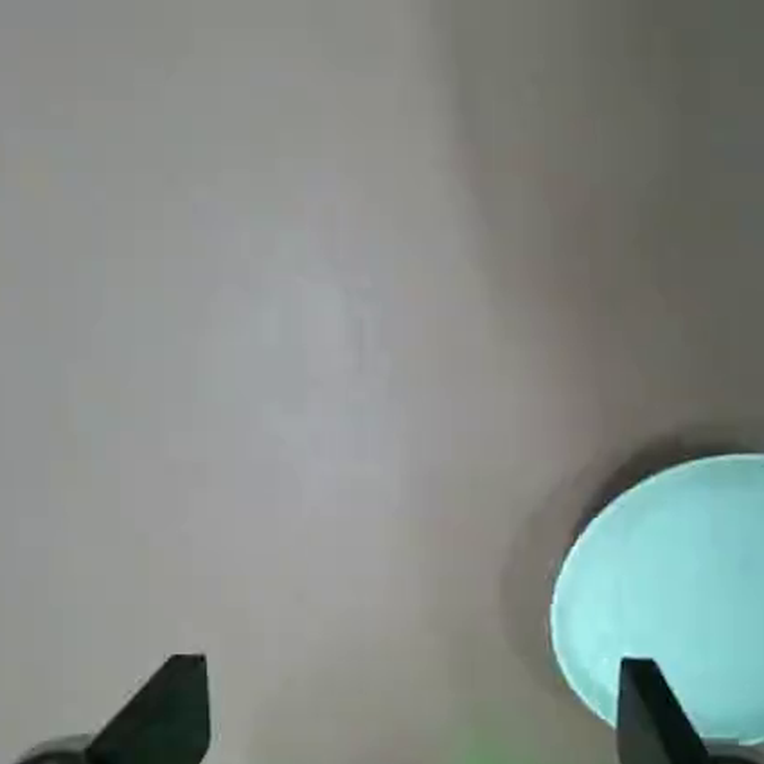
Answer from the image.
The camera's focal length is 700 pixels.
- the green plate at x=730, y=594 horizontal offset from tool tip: 6.6 in to the right
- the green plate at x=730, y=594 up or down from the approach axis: down
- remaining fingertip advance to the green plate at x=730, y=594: 9.9 in
